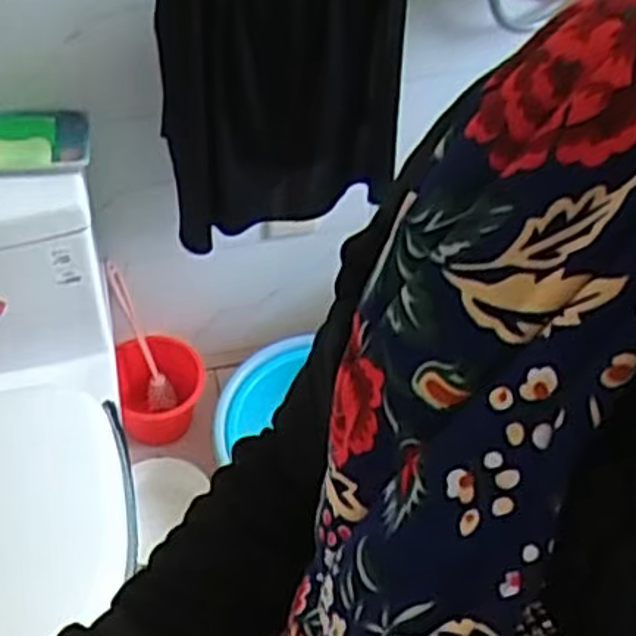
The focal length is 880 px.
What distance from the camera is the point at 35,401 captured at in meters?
1.121

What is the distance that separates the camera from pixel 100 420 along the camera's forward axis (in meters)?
1.142

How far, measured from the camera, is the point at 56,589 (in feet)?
3.333

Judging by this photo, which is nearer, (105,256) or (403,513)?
(403,513)

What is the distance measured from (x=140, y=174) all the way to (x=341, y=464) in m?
1.043

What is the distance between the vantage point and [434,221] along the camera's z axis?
24.3 cm

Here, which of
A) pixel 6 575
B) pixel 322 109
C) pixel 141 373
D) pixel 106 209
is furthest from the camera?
pixel 141 373

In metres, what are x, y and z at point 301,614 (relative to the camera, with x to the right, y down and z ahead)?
(-0.007, 0.118, 0.344)

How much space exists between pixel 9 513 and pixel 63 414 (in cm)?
15.5

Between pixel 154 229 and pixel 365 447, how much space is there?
1.102 metres

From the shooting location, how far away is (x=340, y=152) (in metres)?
1.183

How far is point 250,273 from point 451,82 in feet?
1.407

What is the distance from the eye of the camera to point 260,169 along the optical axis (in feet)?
3.755

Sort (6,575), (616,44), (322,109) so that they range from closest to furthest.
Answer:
(616,44) → (6,575) → (322,109)

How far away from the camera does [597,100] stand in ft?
0.735

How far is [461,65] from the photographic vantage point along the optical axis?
1322 millimetres

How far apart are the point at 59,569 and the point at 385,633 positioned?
2.903 feet

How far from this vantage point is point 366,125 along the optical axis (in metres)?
1.173

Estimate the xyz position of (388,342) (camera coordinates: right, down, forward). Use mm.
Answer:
(19, 7, 250)

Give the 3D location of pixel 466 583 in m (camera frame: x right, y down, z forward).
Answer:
(0.038, 0.068, 0.227)

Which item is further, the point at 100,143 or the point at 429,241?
the point at 100,143

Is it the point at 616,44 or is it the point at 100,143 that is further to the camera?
the point at 100,143

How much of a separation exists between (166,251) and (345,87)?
40.1 cm
